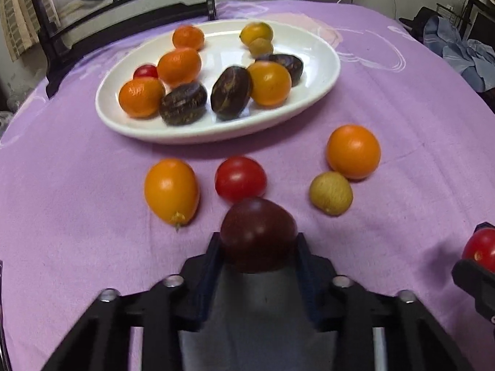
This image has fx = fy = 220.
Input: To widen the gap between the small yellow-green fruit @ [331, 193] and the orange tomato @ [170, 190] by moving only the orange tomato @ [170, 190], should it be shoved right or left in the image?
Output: left
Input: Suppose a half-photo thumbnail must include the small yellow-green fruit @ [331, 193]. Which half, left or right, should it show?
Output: right
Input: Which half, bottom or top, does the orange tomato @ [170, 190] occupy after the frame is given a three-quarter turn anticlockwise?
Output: top
